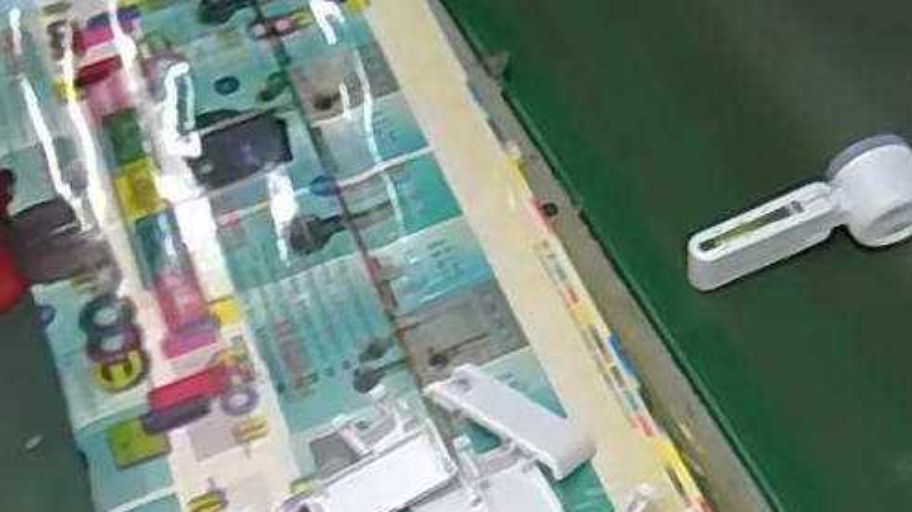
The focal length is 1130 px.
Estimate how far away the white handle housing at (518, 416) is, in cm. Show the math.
Opposite edges: (445, 376), (584, 463)
True size ≈ 9.9 cm
Size in the image = sqrt((584 - 445)^2 + (463 - 376)^2) = 164 px
Depth = focal length * true size / size in the image = 1130 * 9.9 / 164 = 68.2 cm
